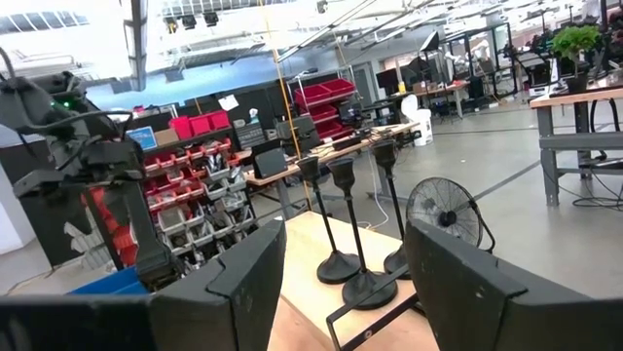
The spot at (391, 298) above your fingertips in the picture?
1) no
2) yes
1
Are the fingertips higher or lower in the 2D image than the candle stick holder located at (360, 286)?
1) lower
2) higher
2
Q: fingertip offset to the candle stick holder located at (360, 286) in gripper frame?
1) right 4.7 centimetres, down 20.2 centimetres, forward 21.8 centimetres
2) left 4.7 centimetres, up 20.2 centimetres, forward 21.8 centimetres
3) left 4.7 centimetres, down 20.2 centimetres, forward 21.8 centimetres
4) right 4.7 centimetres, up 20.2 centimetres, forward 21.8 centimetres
1
